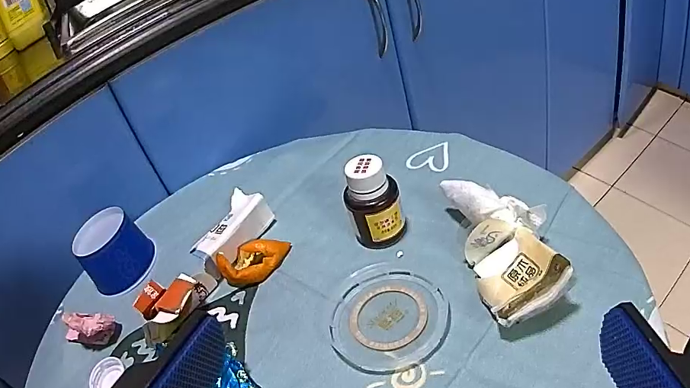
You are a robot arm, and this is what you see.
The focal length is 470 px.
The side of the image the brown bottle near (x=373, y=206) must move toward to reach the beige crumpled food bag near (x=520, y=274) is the right.
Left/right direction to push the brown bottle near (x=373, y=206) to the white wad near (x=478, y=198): right.
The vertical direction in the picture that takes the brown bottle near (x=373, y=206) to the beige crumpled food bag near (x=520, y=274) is down.
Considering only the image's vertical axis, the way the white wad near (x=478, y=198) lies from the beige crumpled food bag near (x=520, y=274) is up.
